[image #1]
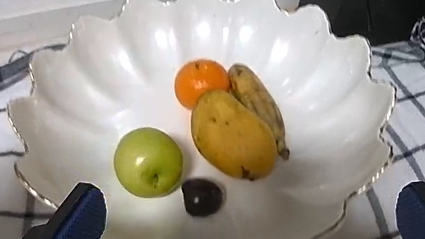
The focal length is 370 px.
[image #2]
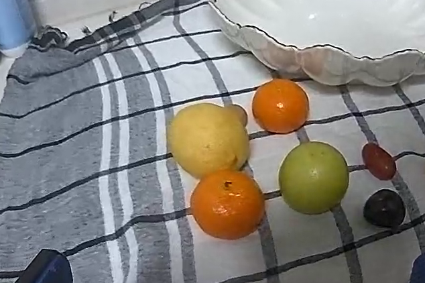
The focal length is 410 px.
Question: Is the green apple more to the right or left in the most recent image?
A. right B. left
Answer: A. right

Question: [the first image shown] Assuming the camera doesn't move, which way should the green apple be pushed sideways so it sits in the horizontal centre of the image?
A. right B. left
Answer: A. right

